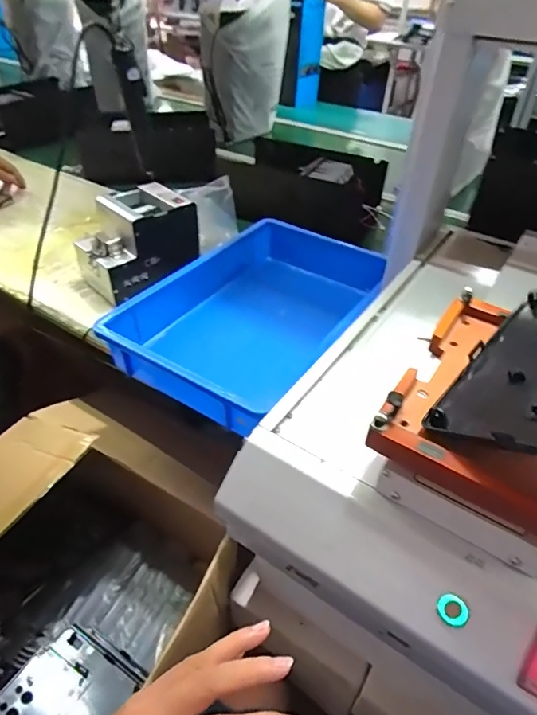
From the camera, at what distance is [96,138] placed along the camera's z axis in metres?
1.254

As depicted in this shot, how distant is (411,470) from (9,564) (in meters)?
0.499

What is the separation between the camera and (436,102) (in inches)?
20.93

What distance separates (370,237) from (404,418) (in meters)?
0.812

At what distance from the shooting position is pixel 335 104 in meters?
2.041

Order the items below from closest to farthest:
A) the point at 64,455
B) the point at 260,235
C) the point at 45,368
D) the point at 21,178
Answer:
the point at 64,455, the point at 260,235, the point at 45,368, the point at 21,178

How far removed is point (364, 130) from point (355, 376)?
6.434 ft

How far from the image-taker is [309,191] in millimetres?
1062

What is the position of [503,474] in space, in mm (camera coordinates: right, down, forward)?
(162, 81, 321)

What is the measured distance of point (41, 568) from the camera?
59.4 centimetres

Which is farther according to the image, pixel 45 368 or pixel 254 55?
pixel 254 55

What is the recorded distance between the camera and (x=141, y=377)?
667 millimetres

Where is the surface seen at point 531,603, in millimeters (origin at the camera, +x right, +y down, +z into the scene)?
(180, 169, 321)

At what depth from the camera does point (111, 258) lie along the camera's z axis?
2.506 feet

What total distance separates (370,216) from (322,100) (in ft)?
4.115

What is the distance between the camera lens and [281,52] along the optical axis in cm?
145.4

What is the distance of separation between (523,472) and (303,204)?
34.39 inches

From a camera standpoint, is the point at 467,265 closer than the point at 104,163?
Yes

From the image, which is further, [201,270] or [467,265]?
[201,270]

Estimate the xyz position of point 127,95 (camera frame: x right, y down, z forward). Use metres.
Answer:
(-0.237, -0.443, 0.789)

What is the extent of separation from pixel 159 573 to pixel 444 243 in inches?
25.76

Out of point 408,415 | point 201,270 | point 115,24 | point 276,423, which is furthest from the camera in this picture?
point 115,24

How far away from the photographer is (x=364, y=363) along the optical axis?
0.494 meters
